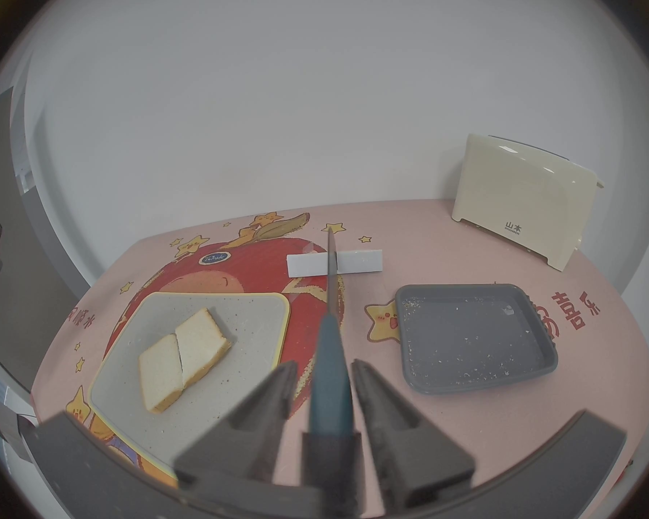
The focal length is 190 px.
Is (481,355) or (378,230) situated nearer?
(481,355)

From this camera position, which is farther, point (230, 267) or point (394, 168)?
point (394, 168)

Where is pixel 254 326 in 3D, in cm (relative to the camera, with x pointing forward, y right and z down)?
(18.3, -7.4, 7.0)

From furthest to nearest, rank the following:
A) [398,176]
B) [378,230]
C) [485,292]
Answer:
[398,176] → [378,230] → [485,292]

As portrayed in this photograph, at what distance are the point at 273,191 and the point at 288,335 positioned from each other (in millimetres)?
340

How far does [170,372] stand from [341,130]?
1.493ft

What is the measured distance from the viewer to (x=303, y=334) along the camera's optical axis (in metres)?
0.173

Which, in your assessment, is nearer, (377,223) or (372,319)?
(372,319)

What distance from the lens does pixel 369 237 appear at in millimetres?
297

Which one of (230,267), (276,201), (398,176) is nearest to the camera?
(230,267)

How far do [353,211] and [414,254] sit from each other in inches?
6.96

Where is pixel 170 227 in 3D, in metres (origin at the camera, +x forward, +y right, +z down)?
(0.464, -0.461, -0.098)

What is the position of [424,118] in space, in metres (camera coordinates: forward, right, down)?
(0.299, 0.200, -0.287)

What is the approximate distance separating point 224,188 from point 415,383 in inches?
19.48

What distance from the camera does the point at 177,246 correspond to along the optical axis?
0.377 m

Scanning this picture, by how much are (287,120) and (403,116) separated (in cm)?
22.9

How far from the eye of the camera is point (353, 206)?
40.7 centimetres

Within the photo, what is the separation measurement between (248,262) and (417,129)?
0.413 meters

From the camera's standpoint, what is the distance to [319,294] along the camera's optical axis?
212 mm

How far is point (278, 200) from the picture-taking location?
0.422 metres

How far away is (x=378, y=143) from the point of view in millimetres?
340

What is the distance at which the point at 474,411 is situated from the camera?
0.092 meters

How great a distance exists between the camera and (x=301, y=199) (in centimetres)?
42.1
